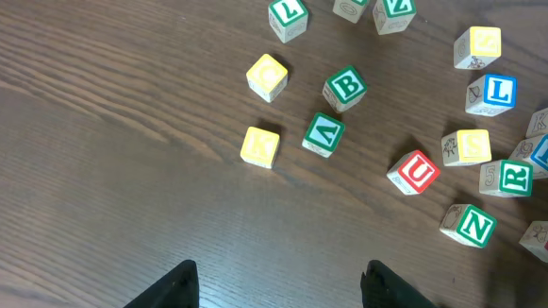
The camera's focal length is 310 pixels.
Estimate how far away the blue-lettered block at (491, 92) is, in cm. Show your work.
Real size ~ 4.0 cm
Edges: (491, 75), (491, 115)
Apparent size = 115 - 75 = 40 px
Depth = focal length * real size / apparent size = 310 * 4.0 / 40 = 31.0 cm
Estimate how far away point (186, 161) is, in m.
0.31
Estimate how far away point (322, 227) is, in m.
0.30
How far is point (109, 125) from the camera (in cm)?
32.0
